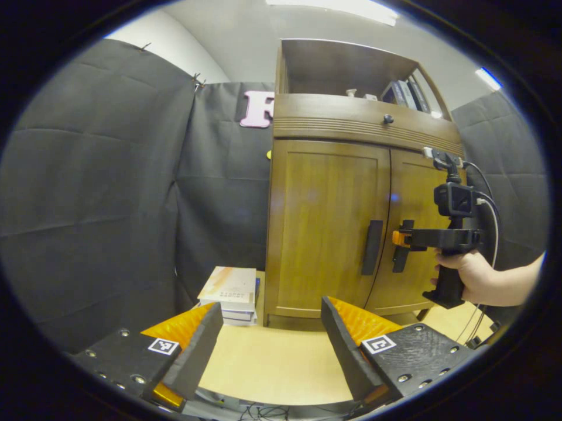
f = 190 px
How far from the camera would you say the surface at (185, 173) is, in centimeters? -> 86.8 cm
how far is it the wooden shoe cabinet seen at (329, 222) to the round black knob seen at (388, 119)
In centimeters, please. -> 32.0 cm
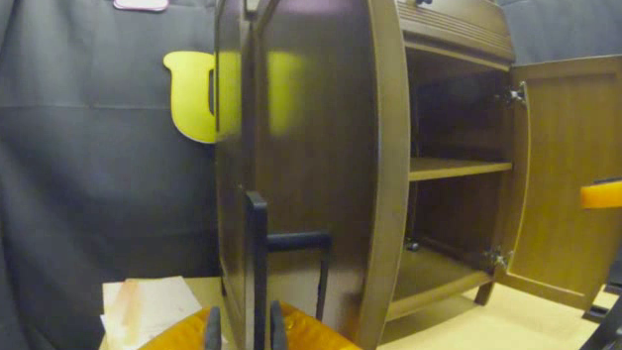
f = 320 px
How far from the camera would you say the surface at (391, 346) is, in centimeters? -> 10.6 cm
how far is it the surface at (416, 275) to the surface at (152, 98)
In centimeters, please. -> 16.7 cm
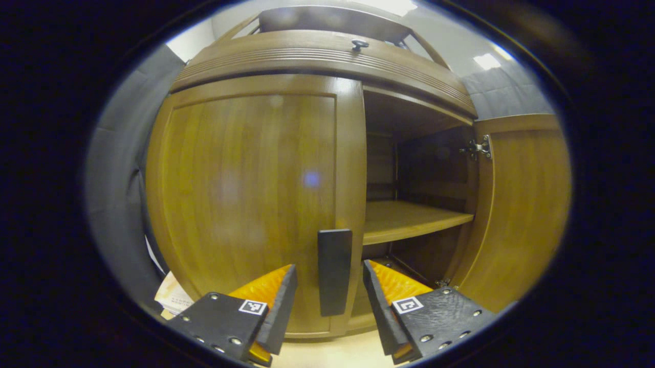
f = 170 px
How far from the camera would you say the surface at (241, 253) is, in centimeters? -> 15.2 cm
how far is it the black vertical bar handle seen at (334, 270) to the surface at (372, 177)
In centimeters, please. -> 47.7 cm
